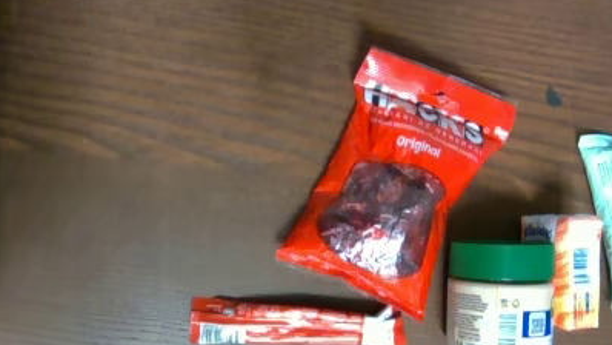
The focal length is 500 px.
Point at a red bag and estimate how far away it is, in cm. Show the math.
Position in the image: (428, 125)
Edge pixels: (353, 283), (445, 75)
Size in pixels = sqrt((445 - 353)^2 + (283 - 75)^2) = 227 px
True size ≈ 15.3 cm
Depth = focal length * true size / size in pixels = 500 * 15.3 / 227 = 33.7 cm
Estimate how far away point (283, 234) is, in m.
0.36
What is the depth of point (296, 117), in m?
0.35
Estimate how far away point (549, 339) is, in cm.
31.6
